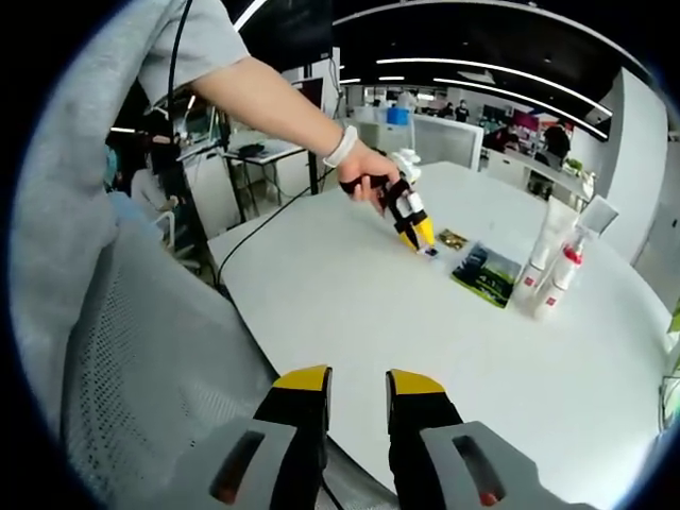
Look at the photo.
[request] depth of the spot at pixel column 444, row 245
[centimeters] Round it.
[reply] About 44 cm.
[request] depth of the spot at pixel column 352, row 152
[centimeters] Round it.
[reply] About 32 cm.
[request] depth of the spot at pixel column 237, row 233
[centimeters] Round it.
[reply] About 47 cm.
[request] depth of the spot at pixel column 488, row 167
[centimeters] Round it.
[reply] About 183 cm.
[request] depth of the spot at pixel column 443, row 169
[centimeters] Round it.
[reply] About 90 cm.
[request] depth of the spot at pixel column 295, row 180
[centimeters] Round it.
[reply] About 199 cm.
